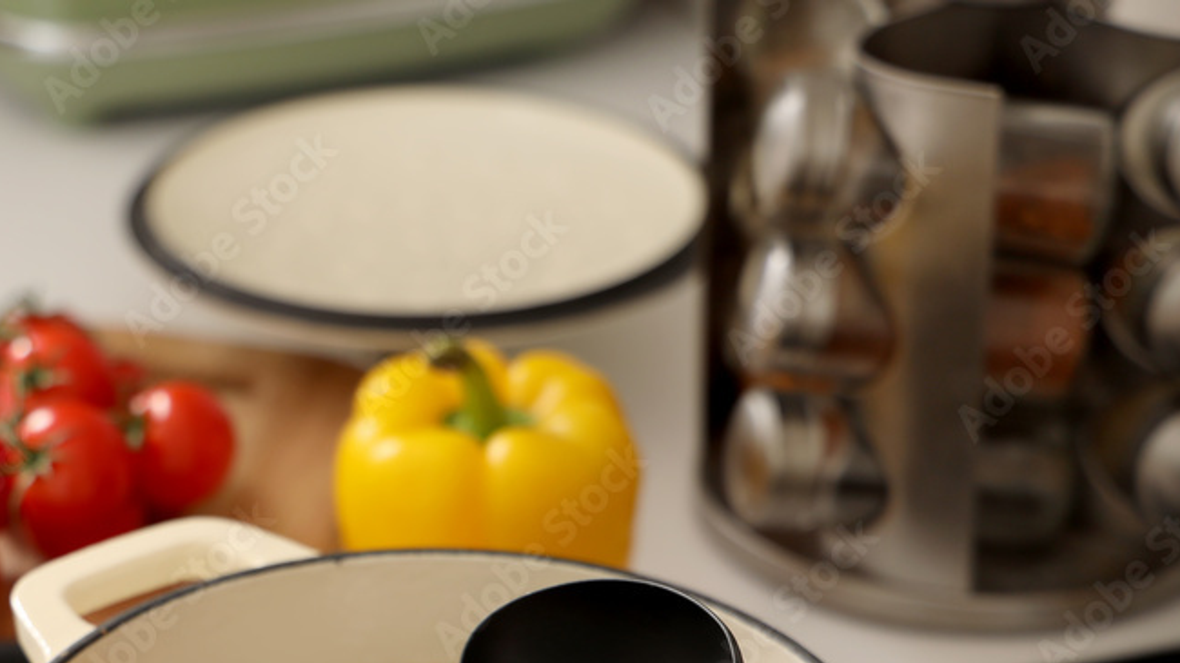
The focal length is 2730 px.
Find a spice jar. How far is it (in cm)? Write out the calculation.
Location: (806, 318)
Opposite edges: (739, 277), (885, 364)
Apparent size = √((885 − 739)² + (364 − 277)²) = 170 px
Physical size ≈ 5.1 cm
Depth = focal length × physical size / apparent size = 2730 × 5.1 / 170 = 81.9 cm
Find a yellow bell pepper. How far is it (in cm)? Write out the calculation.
Location: (485, 458)
Opposite edges: (336, 447), (641, 469)
Apparent size = √((641 − 336)² + (469 − 447)²) = 306 px
Physical size ≈ 9.8 cm
Depth = focal length × physical size / apparent size = 2730 × 9.8 / 306 = 87.4 cm
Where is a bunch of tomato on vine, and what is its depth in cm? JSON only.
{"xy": [33, 453], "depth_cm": 90.0}
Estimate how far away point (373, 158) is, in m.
1.175
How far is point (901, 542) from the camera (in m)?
0.860
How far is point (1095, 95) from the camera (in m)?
0.777
